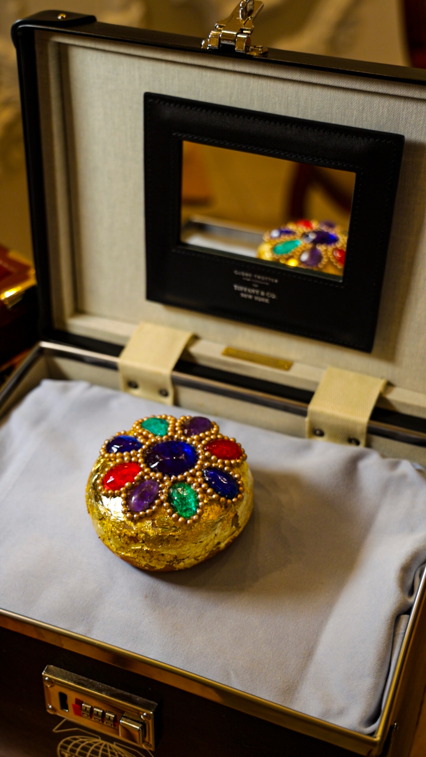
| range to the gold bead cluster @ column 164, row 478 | 57.4 centimetres |
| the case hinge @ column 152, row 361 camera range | 69.1 centimetres |
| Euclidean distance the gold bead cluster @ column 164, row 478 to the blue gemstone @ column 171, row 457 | 1.6 centimetres |
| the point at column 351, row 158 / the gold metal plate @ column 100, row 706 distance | 33.2 centimetres |
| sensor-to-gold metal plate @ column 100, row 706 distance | 56.0 centimetres |
